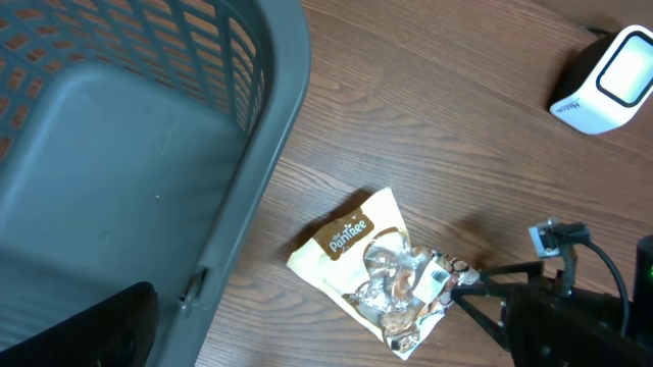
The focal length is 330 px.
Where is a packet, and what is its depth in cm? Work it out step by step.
Location: (389, 279)
Edges: (333, 222), (441, 318)
Apparent size = √((441 − 333)² + (318 − 222)²) = 144 px
Actual size ≈ 19.6 cm
Depth = focal length × actual size / apparent size = 330 × 19.6 / 144 = 44.9 cm
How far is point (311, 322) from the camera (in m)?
0.43
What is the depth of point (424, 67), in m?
0.47
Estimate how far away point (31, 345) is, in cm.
6.2
